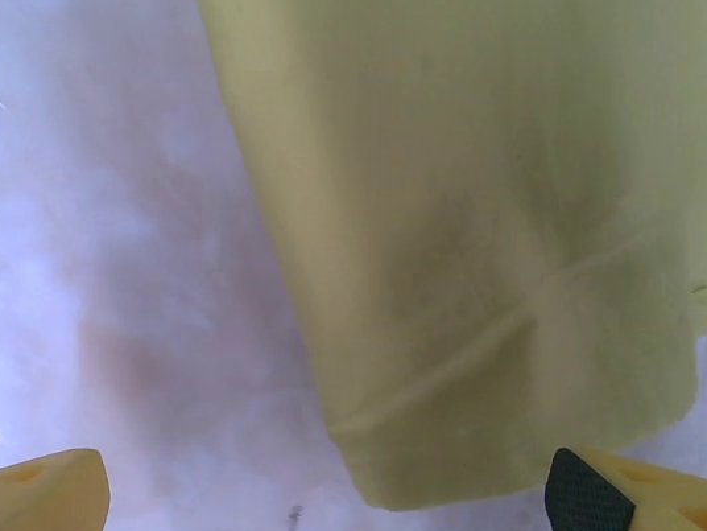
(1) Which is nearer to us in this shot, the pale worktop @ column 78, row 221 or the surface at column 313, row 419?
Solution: pale worktop @ column 78, row 221
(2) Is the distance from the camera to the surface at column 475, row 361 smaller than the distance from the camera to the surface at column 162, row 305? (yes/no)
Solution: No
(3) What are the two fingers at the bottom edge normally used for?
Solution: They are normally used to close around things and hold them.
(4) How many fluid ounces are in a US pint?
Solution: There are 16 US fluid ounces in a US pint.
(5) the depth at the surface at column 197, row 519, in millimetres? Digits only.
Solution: 156
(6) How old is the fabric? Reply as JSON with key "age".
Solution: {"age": "can't tell from the photo"}
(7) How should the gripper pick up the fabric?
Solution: Pinch a fold or edge of it gently and lift slowly so it doesn't slip or snag.
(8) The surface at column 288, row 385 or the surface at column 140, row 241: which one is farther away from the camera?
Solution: surface at column 288, row 385
